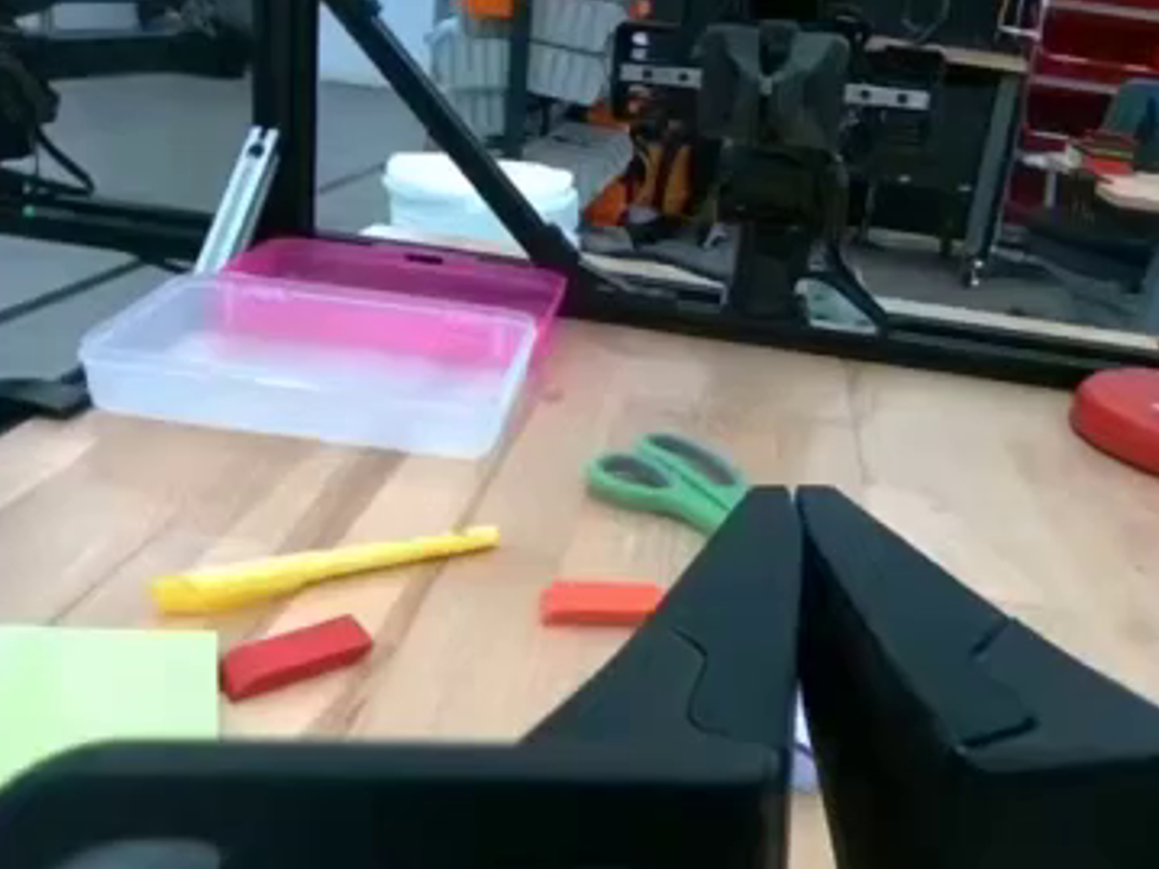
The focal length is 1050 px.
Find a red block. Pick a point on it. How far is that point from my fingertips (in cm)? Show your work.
Where the fingertips would meet: pixel (785, 529), depth: about 10.9 cm
Red block: pixel (269, 663), depth: about 35.3 cm
Ahead = object depth - fingertip depth = 35.3 - 10.9 = 24.4 cm
Right of the fingertips: about -15.1 cm
Down from the fingertips: about 8.7 cm
Straight-line distance = sqrt(ahead^2 + right^2 + down^2) = sqrt(24.4^2 + (-15.1)^2 + 8.7^2) = 30.0 cm
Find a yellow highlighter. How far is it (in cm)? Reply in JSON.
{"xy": [224, 586], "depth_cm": 38.8}
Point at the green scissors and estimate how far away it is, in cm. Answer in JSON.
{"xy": [669, 476], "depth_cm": 51.8}
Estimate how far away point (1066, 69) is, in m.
4.031
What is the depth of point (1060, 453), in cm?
63.5
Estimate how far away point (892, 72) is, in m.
0.581
